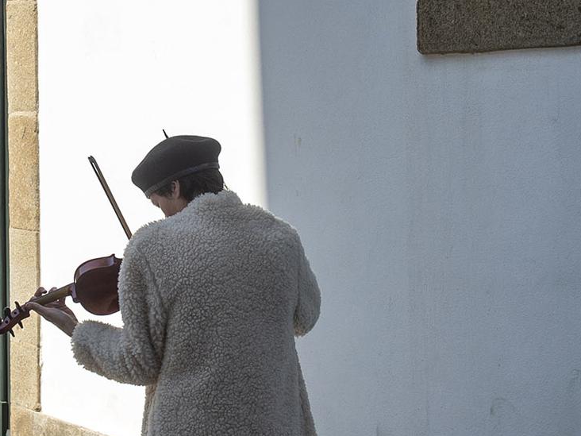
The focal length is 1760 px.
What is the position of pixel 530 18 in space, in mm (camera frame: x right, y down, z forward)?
(601, -499, 4532)

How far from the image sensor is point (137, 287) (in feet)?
13.0

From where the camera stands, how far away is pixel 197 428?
392cm

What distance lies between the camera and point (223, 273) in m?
3.93

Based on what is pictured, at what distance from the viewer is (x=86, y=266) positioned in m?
4.16

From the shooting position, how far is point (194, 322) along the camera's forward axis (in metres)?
3.92

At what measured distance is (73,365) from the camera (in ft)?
22.3

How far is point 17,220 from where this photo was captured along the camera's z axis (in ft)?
23.7

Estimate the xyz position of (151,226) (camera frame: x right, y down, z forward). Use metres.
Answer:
(-0.32, 0.02, 4.02)

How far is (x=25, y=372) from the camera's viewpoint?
23.4 ft

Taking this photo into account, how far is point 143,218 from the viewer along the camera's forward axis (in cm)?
643
